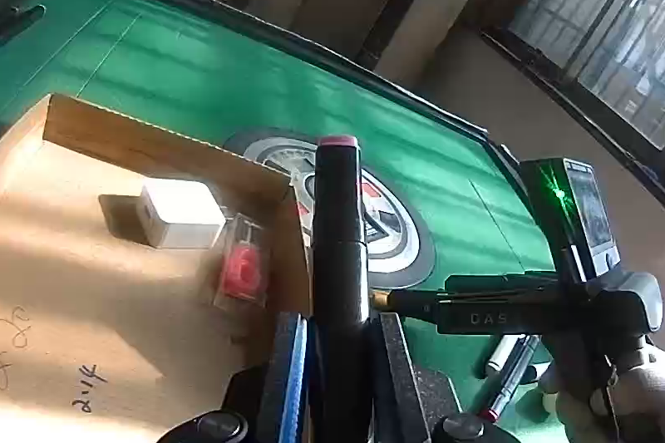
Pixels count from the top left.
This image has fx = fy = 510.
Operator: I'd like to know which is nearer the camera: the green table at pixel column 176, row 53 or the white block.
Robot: white block
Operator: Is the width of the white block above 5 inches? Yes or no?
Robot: no
